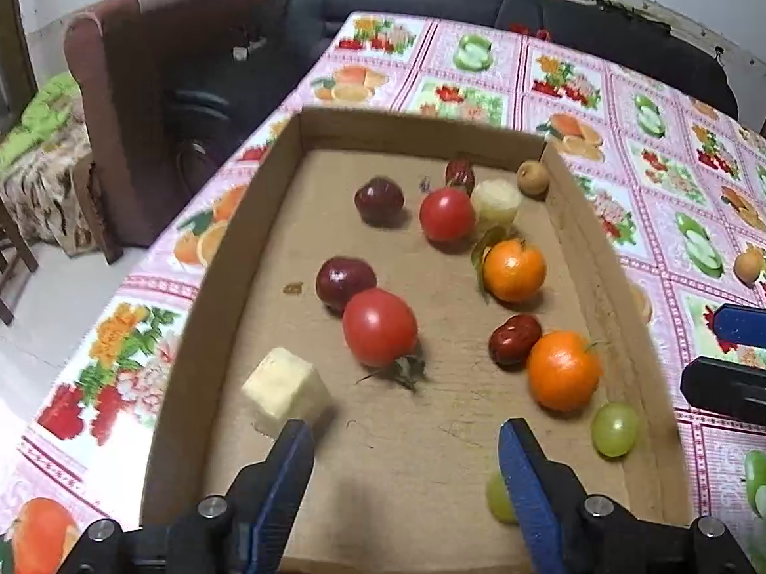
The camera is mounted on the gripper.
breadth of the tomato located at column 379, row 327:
3.0 centimetres
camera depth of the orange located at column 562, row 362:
16.3 centimetres
